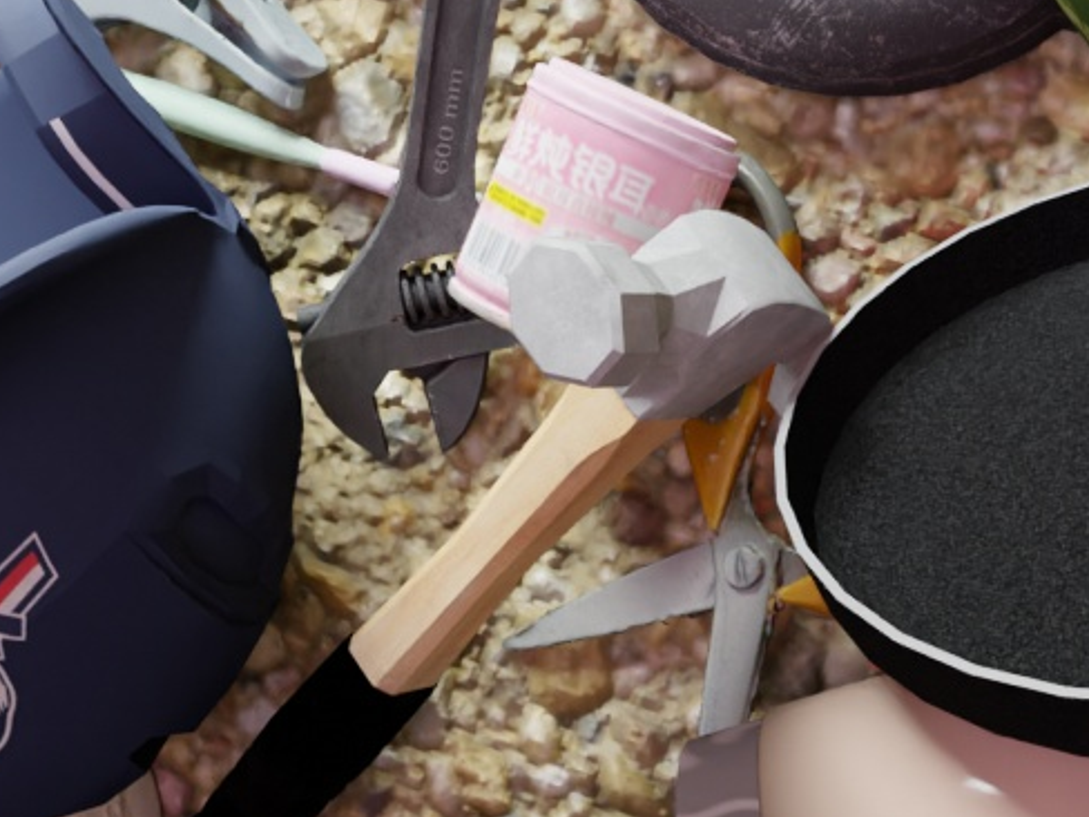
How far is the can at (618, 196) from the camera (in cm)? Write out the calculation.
Edges: (614, 81), (507, 327)
Real span parallel to the image plane ≈ 8.1 cm
Span in pixels = sqrt((614 - 507)^2 + (327 - 81)^2) = 268 px
Focal length ≈ 2050 px
Distance from the camera = focal length * real span / span in pixels = 2050 * 8.1 / 268 = 62.0 cm
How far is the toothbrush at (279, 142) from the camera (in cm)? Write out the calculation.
Edges: (133, 87), (397, 181)
Real span parallel to the image plane ≈ 9.3 cm
Span in pixels = sqrt((397 - 133)^2 + (181 - 87)^2) = 280 px
Distance from the camera = focal length * real span / span in pixels = 2050 * 9.3 / 280 = 68.1 cm
